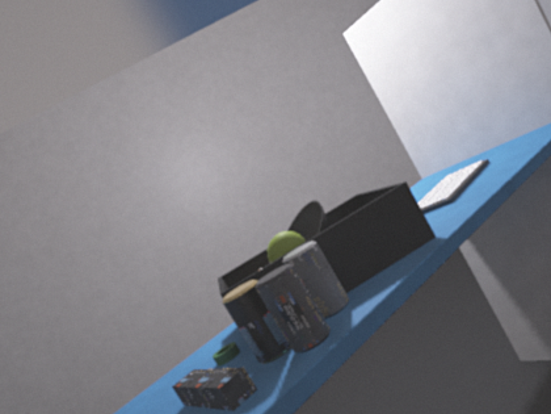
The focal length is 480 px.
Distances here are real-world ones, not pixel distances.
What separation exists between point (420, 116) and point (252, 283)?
1138 mm

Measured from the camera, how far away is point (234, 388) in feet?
2.109

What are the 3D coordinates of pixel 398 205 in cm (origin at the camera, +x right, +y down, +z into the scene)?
(22.8, -0.1, 89.8)

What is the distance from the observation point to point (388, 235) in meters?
0.893

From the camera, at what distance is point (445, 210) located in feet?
3.510

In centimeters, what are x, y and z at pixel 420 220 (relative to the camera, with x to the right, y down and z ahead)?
(27.2, 2.6, 90.2)

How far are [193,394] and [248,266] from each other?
0.455m

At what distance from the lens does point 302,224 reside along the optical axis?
1112 mm

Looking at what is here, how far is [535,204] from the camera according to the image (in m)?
1.506

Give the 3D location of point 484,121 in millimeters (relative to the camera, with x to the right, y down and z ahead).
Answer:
(649, -261, 1518)

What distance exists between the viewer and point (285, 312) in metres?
0.691

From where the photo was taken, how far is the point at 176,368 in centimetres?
105.6

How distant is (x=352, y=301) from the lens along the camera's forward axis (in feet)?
2.660

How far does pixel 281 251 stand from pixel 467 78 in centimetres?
93.8

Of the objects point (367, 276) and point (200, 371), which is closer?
point (200, 371)

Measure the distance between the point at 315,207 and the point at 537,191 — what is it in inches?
32.90

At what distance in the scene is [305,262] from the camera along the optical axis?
785 millimetres

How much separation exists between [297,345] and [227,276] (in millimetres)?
463

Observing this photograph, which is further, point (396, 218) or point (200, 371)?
point (396, 218)

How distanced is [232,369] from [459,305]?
7.106ft
